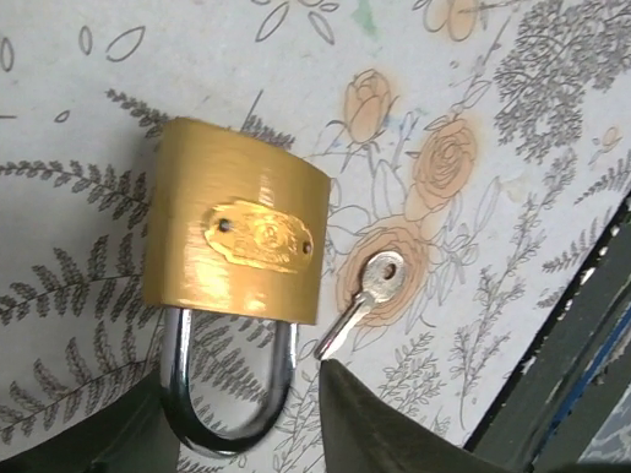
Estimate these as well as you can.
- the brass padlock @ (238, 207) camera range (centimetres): 11.1
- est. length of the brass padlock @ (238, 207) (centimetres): 7.6
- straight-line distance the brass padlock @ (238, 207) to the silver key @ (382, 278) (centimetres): 8.1
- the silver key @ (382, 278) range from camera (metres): 0.177
